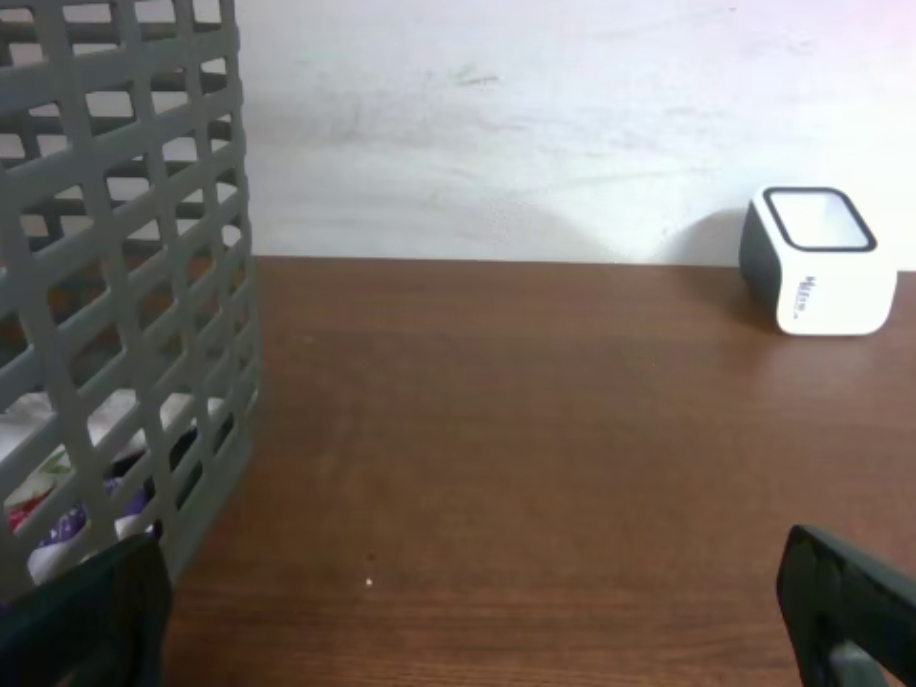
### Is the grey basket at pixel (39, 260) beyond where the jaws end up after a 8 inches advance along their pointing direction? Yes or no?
no

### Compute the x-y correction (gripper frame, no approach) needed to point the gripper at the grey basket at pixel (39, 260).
left 11.6 centimetres, up 2.0 centimetres

